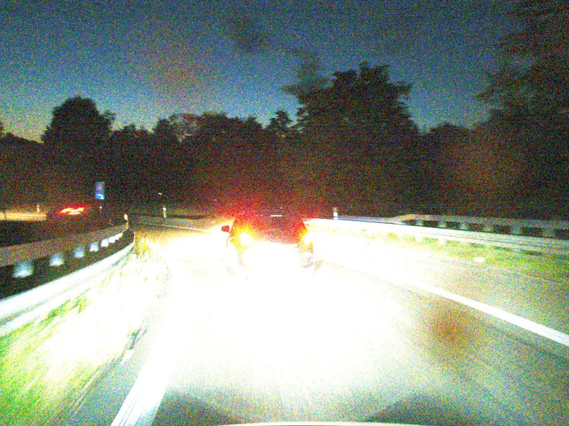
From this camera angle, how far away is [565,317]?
848 cm

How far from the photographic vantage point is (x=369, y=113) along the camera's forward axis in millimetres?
31114

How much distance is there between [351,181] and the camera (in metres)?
33.2

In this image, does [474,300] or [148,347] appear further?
[474,300]

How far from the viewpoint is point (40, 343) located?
20.2 ft

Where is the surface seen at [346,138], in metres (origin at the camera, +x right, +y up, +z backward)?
(3.45, 3.95, -31.91)

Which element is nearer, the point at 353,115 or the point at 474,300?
the point at 474,300

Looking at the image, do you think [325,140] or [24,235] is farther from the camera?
[24,235]

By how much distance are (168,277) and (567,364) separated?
404 inches

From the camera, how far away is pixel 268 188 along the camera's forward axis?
78305 millimetres

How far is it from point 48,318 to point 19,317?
2.85 ft

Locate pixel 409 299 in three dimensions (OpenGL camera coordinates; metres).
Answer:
(2.26, -1.48, -10.29)

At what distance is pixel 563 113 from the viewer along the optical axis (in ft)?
48.6

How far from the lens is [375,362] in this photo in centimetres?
632

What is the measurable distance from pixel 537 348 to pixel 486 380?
152 centimetres

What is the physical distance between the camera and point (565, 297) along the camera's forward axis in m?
10.2

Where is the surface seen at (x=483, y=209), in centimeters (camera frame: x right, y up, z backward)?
(1894, 28, -5429)

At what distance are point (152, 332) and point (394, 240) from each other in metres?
14.2

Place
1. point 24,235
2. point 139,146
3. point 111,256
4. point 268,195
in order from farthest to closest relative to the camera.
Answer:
point 268,195 > point 139,146 > point 24,235 > point 111,256

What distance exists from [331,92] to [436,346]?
26402 millimetres

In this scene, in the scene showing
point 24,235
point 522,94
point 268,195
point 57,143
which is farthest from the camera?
point 268,195

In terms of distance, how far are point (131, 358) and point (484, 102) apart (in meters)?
13.7

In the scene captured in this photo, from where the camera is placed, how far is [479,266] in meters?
14.6
